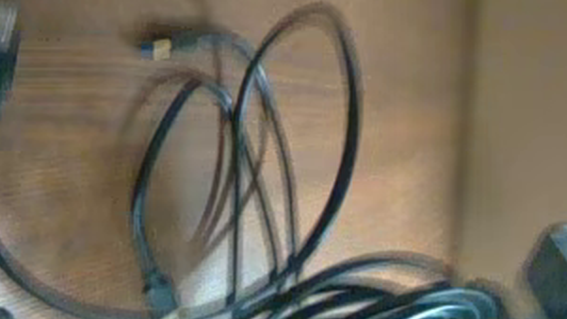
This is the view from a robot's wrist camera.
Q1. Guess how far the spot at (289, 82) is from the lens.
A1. I'd estimate 43.5 cm.

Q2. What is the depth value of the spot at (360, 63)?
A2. 55.0 cm from the camera.

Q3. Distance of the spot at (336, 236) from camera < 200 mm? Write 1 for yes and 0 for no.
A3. 0

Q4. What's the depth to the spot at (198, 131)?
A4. Somewhere near 34.7 cm.

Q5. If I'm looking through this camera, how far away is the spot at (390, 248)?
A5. The depth is 69.0 cm.

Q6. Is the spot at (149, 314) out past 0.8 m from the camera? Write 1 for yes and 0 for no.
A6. 0

